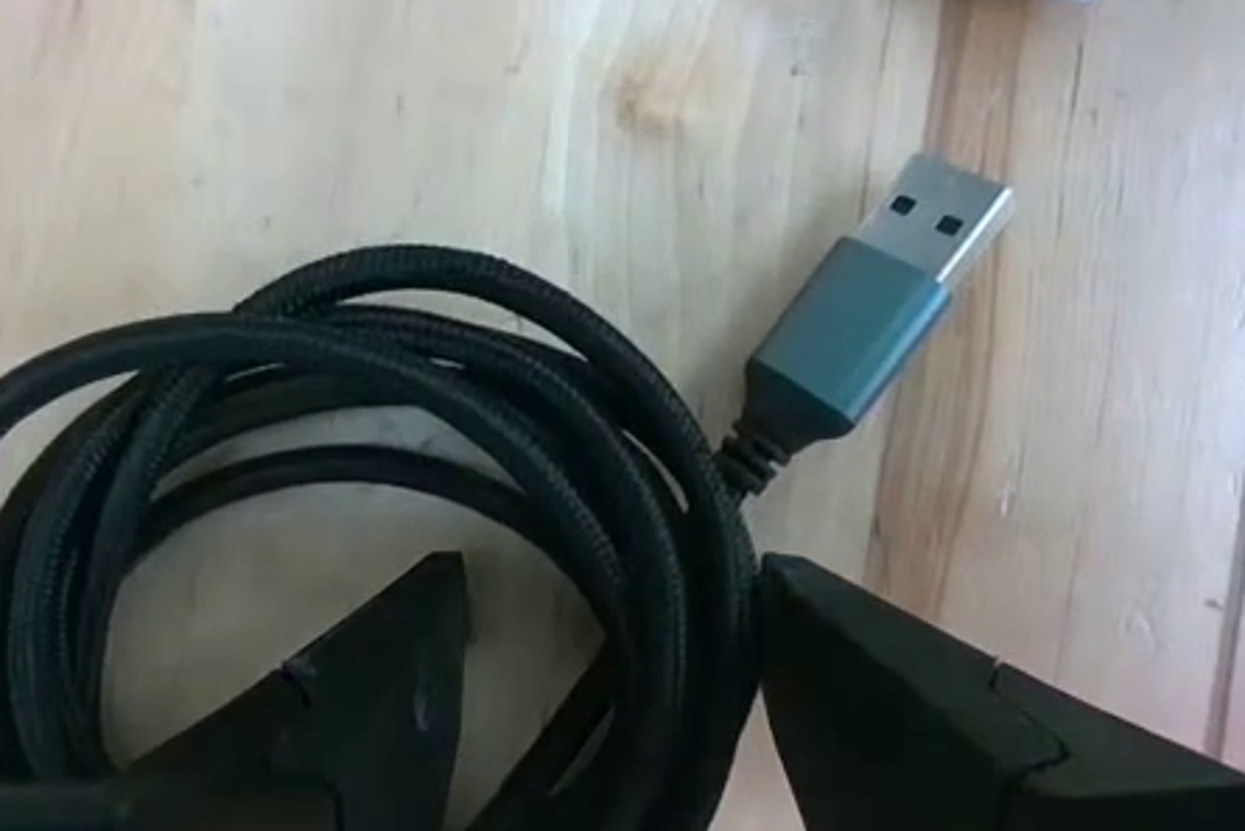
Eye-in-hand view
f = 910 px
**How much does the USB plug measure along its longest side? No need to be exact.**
0.04 metres

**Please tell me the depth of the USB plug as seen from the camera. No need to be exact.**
0.10 metres

